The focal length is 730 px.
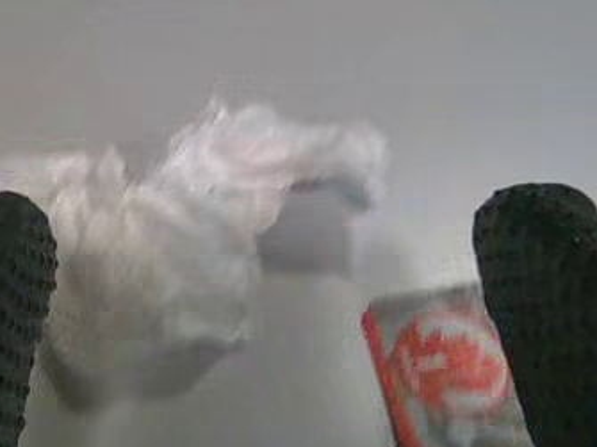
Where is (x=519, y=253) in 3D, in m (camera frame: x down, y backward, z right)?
(0.004, -0.095, 0.027)

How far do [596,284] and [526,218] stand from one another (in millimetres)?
17

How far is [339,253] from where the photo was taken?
7.72 inches

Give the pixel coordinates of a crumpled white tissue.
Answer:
(180, 216)

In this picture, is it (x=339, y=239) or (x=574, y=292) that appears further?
(x=339, y=239)

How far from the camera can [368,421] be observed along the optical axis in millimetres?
174

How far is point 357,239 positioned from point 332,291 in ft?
0.057

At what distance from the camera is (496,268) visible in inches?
4.00

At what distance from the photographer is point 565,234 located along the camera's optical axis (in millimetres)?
85

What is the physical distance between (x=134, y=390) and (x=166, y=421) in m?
0.010

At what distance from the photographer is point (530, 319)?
0.092 metres

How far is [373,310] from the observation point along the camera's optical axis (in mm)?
189

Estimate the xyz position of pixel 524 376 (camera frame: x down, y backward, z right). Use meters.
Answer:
(0.018, -0.093, 0.027)

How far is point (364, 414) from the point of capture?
6.89 inches

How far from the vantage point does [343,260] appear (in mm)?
195

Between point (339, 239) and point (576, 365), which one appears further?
point (339, 239)

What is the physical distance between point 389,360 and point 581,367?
10.4cm
